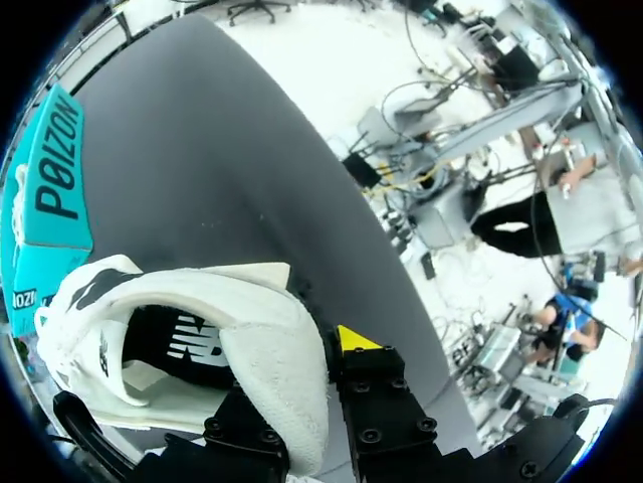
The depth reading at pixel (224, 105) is 24.3 centimetres.
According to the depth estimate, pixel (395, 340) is 28.4 centimetres from the camera.
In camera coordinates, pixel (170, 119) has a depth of 22.2 centimetres.
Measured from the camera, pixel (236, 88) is 24.8 centimetres away.
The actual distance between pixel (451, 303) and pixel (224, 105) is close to 155.2 centimetres.
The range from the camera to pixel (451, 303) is 123.5 centimetres.
